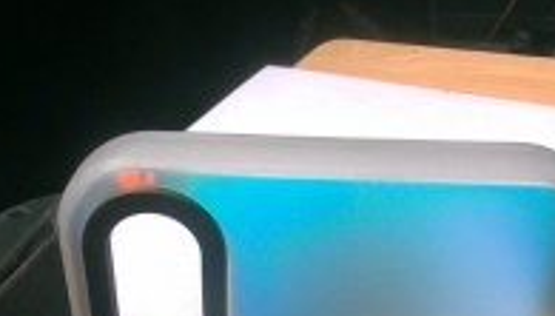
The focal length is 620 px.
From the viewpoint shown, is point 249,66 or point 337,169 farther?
point 249,66

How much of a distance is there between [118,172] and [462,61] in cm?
54.2

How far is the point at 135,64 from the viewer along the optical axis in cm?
123.0

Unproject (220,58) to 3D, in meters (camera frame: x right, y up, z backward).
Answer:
(-0.134, 0.229, -1.453)

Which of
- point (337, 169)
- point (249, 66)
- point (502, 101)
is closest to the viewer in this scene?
point (337, 169)

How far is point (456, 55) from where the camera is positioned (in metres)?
0.582

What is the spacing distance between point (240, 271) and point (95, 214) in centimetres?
1.8

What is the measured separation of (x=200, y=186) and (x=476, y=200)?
31mm

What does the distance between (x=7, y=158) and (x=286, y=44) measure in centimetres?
83.7

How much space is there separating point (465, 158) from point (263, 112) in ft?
1.612

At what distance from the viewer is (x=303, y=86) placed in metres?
0.575

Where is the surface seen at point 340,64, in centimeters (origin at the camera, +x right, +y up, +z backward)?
(6.2, 9.3, -63.0)

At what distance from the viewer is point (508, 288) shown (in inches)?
2.94

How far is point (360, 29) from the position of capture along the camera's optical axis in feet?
5.244

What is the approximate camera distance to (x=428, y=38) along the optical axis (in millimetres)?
1580

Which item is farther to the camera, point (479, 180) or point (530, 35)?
point (530, 35)

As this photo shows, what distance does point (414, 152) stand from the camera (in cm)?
7.2

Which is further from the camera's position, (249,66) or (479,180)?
(249,66)

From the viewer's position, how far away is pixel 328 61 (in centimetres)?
64.1

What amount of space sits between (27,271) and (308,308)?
1.36 inches

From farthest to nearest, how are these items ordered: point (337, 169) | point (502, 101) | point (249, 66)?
point (249, 66) > point (502, 101) > point (337, 169)

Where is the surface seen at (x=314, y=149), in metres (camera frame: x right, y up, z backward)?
(0.004, 0.001, -0.072)

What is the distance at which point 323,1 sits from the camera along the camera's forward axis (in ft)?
5.198
